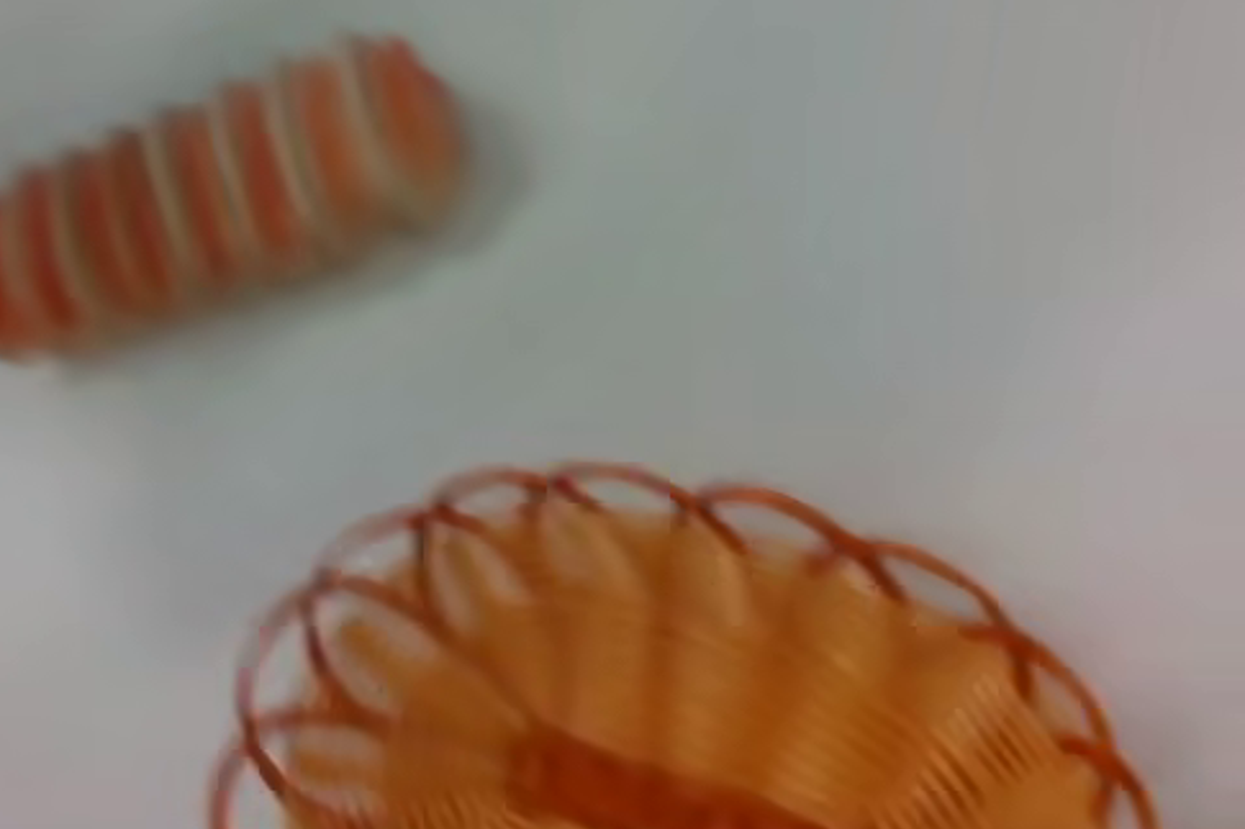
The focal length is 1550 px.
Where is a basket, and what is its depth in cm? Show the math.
Location: (681, 694)
Edge pixels: (247, 668), (1069, 668)
Apparent span = 1069 - 247 = 822 px
True span: about 18.6 cm
Distance = focal length * true span / apparent span = 1550 * 18.6 / 822 = 35.1 cm
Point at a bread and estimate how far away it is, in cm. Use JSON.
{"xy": [211, 227], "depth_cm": 40.6}
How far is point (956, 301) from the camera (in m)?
0.360
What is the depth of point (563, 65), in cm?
43.6
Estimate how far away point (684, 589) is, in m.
0.335
